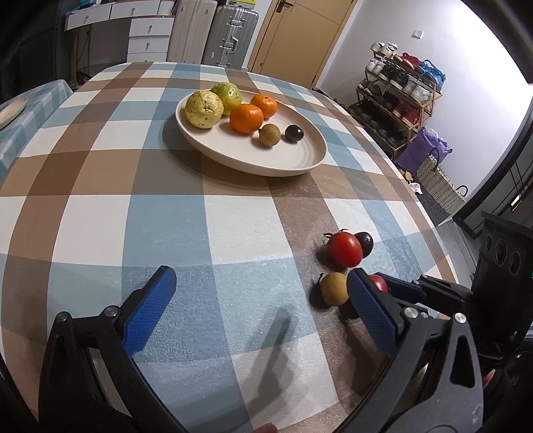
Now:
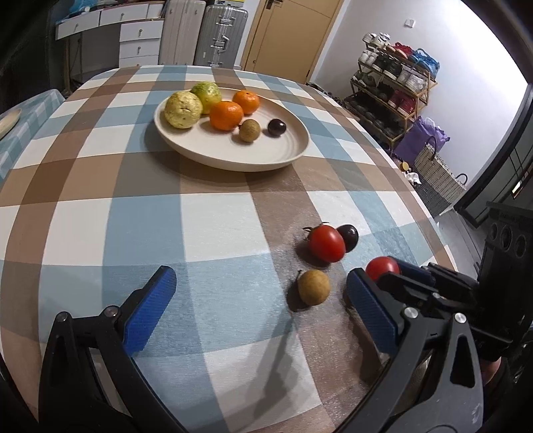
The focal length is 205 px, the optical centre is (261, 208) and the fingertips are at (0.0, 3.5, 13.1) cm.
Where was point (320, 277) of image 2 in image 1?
[342, 280]
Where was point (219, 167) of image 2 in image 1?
[241, 169]
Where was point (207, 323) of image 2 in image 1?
[234, 326]
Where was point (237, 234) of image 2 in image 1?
[261, 238]
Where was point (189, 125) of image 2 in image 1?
[210, 125]
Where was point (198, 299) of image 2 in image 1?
[225, 302]
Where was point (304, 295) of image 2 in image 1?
[327, 297]
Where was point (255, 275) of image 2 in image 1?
[279, 278]
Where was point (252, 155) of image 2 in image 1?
[272, 159]
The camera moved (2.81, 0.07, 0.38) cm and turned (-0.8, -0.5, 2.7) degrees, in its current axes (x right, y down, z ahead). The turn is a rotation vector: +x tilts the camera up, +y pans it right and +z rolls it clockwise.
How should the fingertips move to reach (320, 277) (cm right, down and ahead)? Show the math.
In image 1: (342, 280)
Lens distortion: too large to triangulate
Depth ~ 17.1 cm
Right of the camera ~ 5.3 cm
Down from the camera ~ 6.1 cm
From the fingertips = (right, down, depth) - fingertips = (5.3, 6.1, 17.1) - (0.0, 3.5, 13.1) = (5.3, 2.6, 4.0) cm
Between the fingers? no
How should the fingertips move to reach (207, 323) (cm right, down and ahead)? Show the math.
In image 1: (234, 326)
Lens distortion: too large to triangulate
Depth ~ 14.5 cm
Right of the camera ~ -4.5 cm
Down from the camera ~ 9.4 cm
From the fingertips = (right, down, depth) - fingertips = (-4.5, 9.4, 14.5) - (0.0, 3.5, 13.1) = (-4.5, 5.9, 1.4) cm
Between the fingers? no
